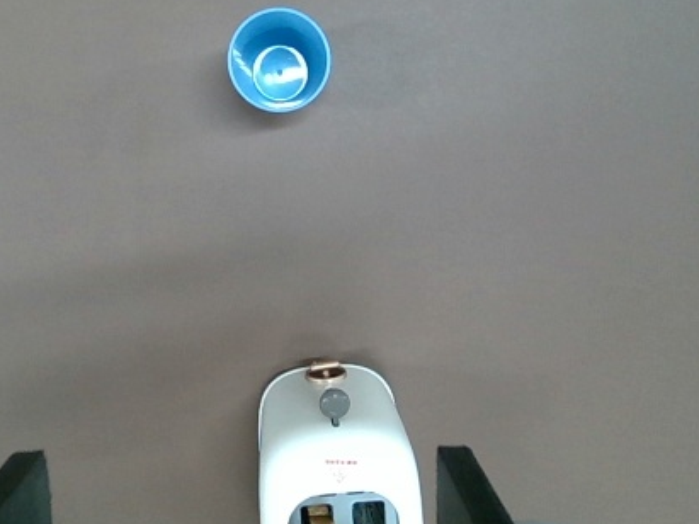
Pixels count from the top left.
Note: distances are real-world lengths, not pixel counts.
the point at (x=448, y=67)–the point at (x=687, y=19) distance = 9.2 inches.
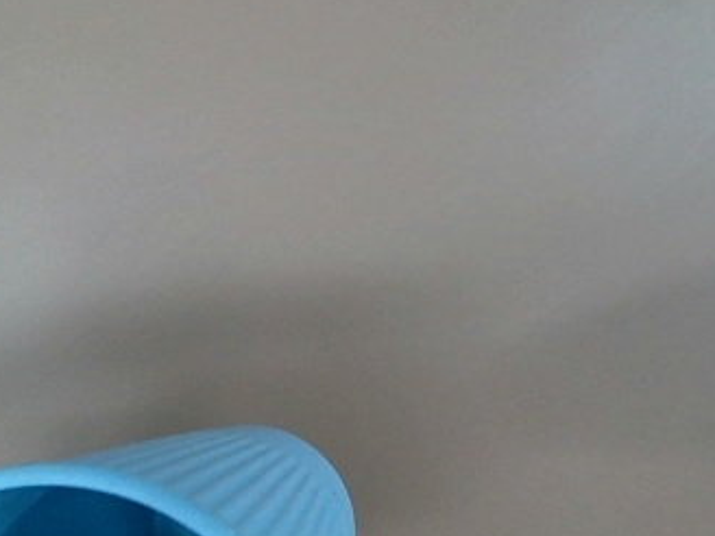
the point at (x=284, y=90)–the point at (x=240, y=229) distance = 2.7 inches.
